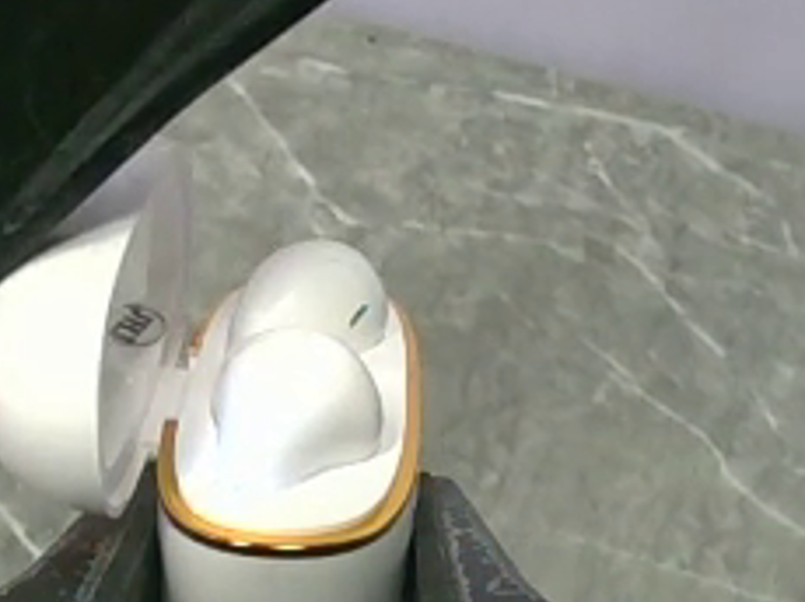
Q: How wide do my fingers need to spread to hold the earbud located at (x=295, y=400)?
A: 1.4 centimeters
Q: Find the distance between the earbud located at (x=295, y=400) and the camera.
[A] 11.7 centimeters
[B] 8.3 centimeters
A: A
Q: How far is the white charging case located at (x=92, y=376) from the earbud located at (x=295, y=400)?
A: 1.7 centimeters
